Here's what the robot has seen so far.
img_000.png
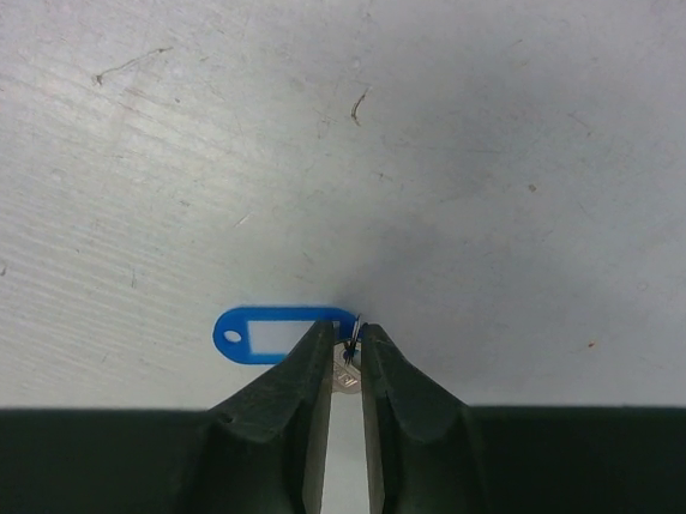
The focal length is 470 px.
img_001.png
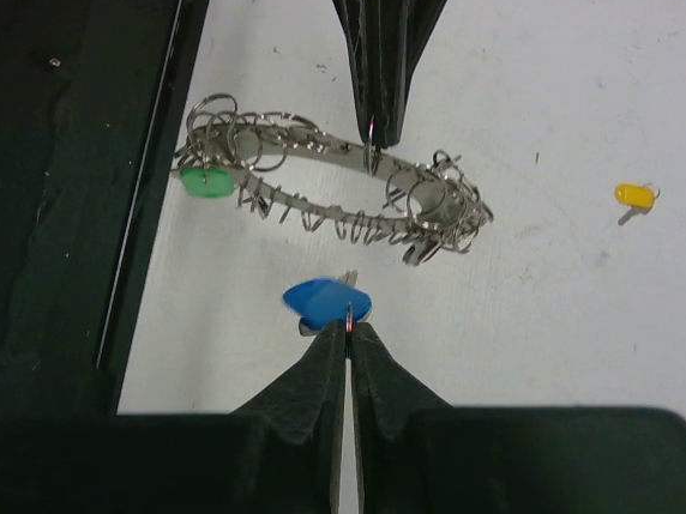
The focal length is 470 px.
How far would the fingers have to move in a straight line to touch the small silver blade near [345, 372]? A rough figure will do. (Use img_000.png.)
2 cm
